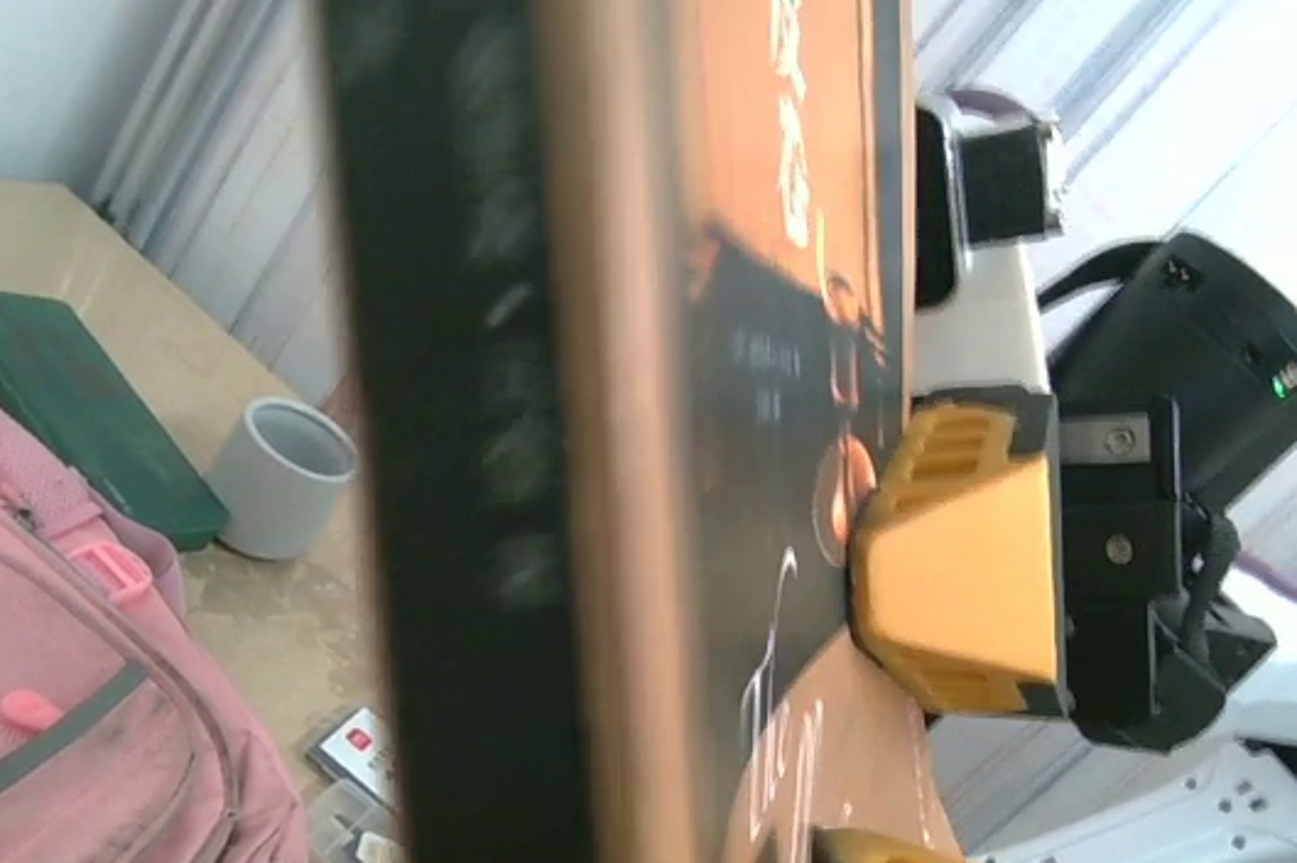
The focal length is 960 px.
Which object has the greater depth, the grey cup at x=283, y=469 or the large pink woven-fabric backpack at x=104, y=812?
That's the grey cup.
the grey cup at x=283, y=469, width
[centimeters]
The grey cup at x=283, y=469: about 6.9 cm.
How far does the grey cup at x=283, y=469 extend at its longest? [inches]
4.0 in end to end.
